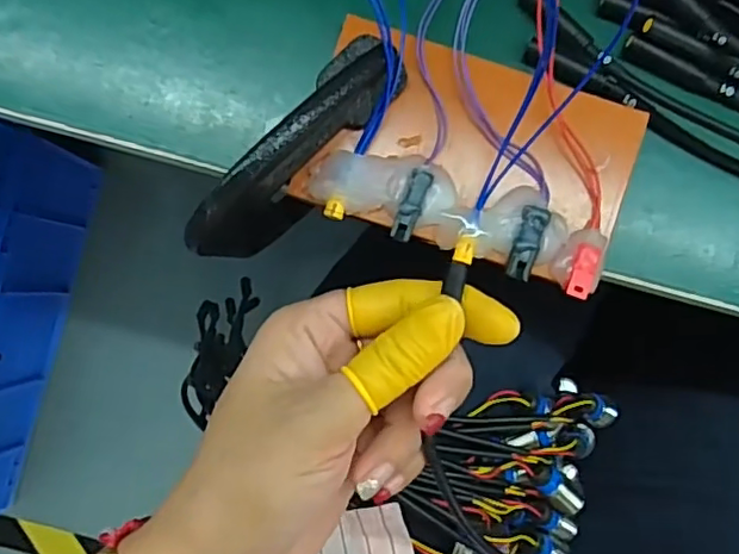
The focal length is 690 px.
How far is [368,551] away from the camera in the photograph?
1.195 ft

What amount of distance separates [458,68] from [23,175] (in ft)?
2.26

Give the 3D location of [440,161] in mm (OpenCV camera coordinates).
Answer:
(27, -43, 254)

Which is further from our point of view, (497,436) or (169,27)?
(497,436)

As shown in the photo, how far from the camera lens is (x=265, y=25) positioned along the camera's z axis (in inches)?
10.44

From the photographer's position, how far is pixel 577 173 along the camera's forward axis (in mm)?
250

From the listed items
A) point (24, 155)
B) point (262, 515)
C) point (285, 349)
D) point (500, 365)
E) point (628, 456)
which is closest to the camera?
point (262, 515)

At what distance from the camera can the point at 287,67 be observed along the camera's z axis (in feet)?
0.86

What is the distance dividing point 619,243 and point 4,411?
2.817 feet

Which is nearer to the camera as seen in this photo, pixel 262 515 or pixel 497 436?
pixel 262 515

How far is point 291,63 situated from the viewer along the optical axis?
0.26m

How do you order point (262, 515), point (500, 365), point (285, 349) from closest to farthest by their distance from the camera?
point (262, 515)
point (285, 349)
point (500, 365)

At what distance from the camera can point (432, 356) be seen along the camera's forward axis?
0.24 metres

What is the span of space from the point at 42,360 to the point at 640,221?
0.89 m

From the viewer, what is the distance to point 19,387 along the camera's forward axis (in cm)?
91.7

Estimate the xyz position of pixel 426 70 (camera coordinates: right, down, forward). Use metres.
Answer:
(0.021, -0.077, 0.253)

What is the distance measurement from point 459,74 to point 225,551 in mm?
187

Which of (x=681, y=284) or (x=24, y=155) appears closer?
(x=681, y=284)

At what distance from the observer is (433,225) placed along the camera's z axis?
249 mm

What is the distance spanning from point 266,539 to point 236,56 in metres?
0.18

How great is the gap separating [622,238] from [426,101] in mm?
93

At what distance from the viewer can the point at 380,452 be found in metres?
0.25

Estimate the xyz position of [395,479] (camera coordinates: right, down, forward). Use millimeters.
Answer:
(10, 75, 254)
